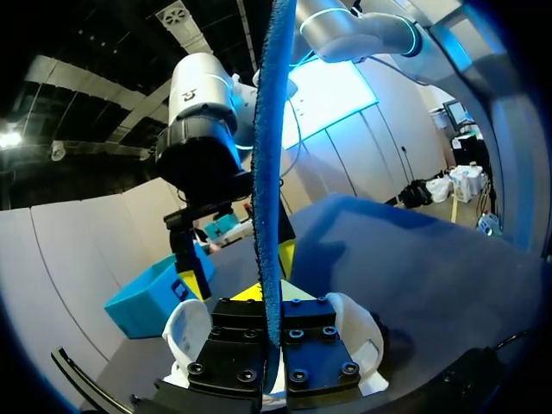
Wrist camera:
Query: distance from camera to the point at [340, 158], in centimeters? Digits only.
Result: 197.9
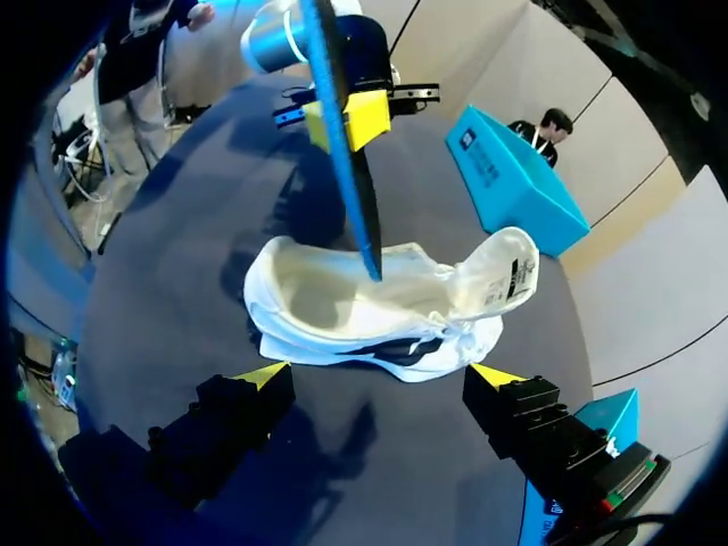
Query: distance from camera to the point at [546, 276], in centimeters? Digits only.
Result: 47.2
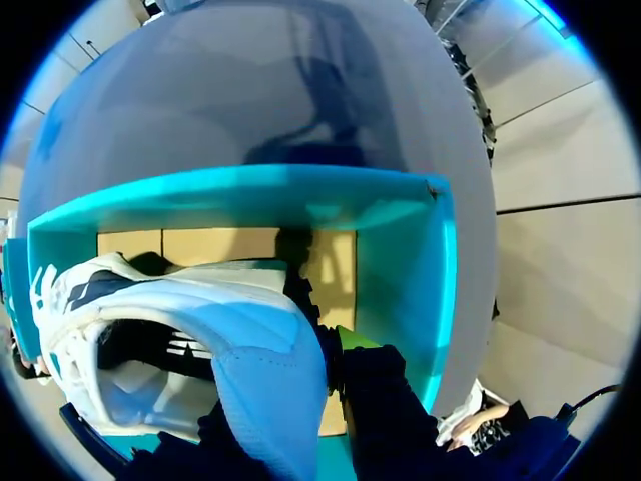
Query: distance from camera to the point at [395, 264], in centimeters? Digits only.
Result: 12.4
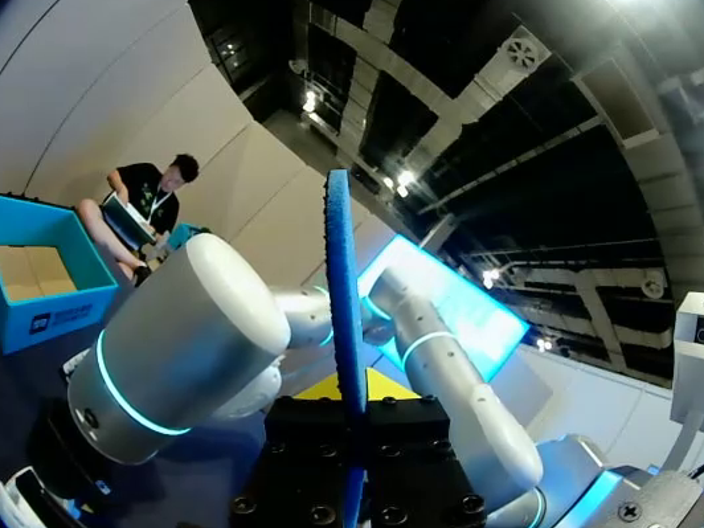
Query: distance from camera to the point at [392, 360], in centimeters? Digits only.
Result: 153.9
